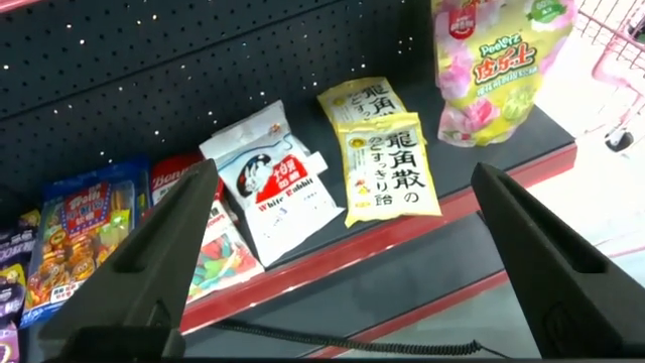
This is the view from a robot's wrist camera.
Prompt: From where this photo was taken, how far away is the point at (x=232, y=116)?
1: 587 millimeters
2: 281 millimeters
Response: 1: 587 millimeters

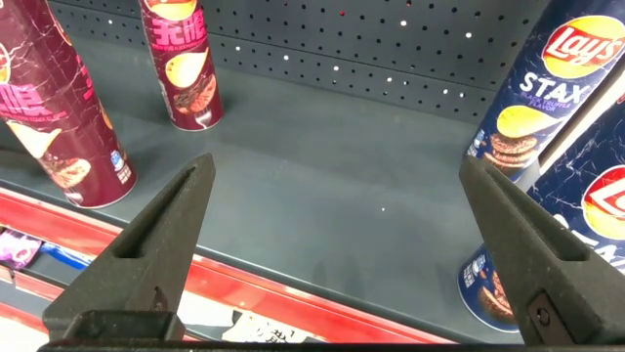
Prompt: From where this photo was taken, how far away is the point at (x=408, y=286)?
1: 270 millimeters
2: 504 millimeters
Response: 1: 270 millimeters

